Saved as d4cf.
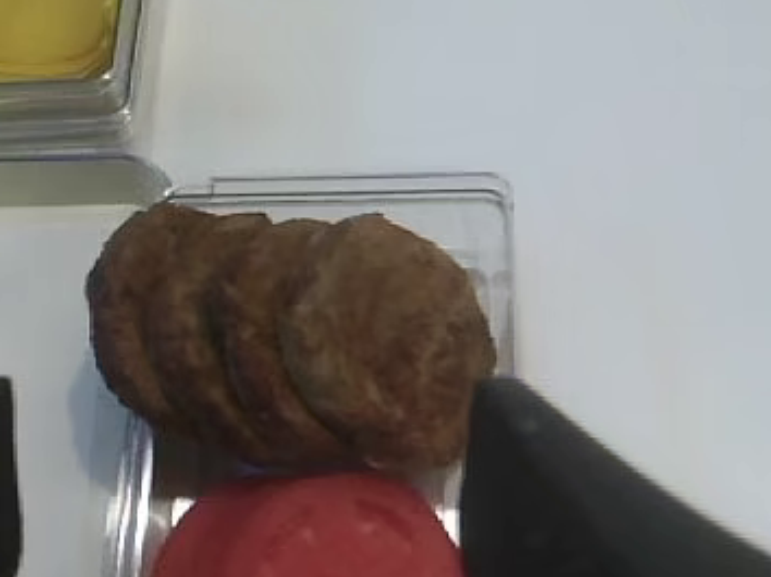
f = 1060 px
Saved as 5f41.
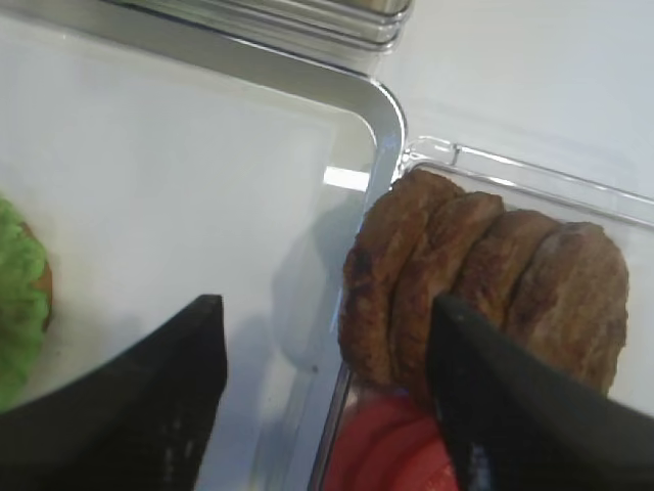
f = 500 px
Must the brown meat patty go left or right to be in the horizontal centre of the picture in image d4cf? Right.
